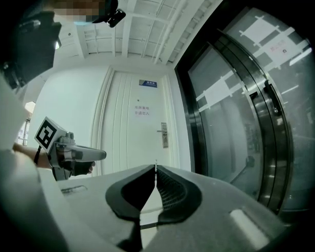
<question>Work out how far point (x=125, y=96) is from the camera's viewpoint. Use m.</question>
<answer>0.947 m.</answer>
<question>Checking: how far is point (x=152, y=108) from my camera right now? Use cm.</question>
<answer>102.3 cm.</answer>
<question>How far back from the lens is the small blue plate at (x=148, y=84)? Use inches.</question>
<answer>43.6 in.</answer>
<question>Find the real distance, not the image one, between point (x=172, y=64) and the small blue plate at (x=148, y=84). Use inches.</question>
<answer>36.9 in.</answer>
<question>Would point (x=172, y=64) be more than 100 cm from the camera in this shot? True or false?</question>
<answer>True.</answer>
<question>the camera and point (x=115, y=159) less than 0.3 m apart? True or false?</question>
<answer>False.</answer>
